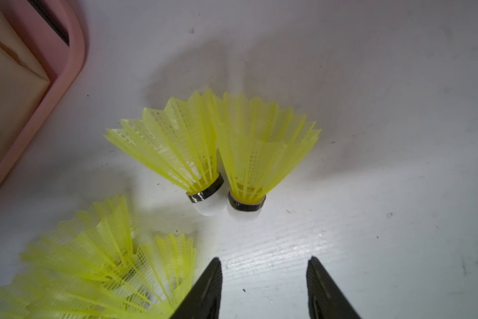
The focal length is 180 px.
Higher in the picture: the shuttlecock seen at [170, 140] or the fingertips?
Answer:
The shuttlecock seen at [170, 140].
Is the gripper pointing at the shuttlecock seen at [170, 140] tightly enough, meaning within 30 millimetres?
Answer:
No.
